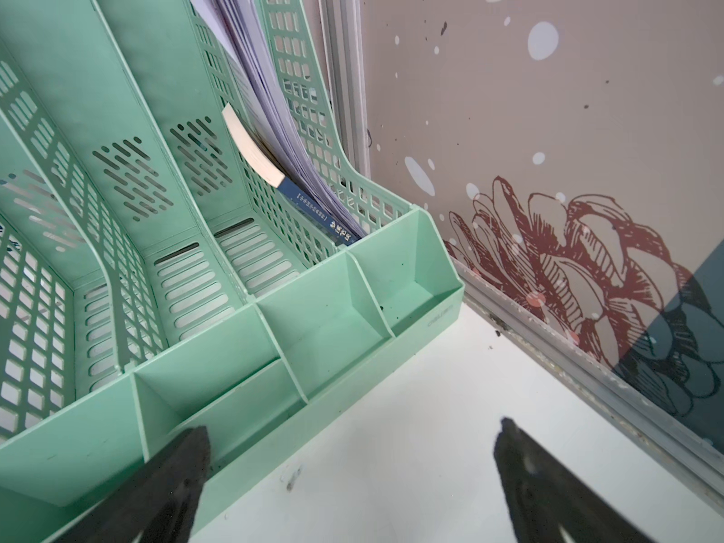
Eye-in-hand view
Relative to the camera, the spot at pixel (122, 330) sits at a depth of 8.3 inches.
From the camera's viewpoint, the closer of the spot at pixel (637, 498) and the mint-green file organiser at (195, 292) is the spot at pixel (637, 498).
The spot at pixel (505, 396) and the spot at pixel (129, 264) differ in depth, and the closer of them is the spot at pixel (505, 396).
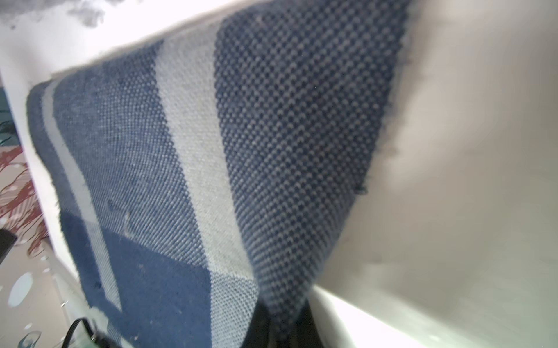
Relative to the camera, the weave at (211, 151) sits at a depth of 2.8 inches.
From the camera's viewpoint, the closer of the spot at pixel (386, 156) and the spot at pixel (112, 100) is the spot at pixel (386, 156).
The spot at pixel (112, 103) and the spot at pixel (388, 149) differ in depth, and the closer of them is the spot at pixel (388, 149).
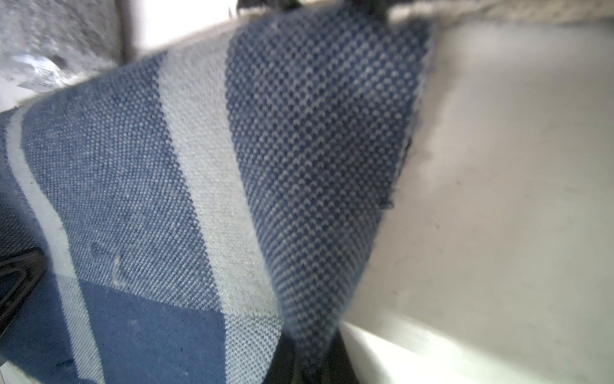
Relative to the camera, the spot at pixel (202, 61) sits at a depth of 2.6 inches.
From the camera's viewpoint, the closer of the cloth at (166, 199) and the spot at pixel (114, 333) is the cloth at (166, 199).
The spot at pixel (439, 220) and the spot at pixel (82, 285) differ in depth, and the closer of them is the spot at pixel (439, 220).
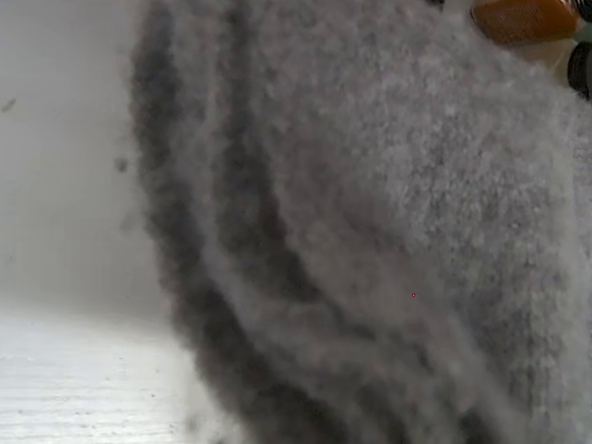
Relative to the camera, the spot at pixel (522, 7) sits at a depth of 12.6 inches.
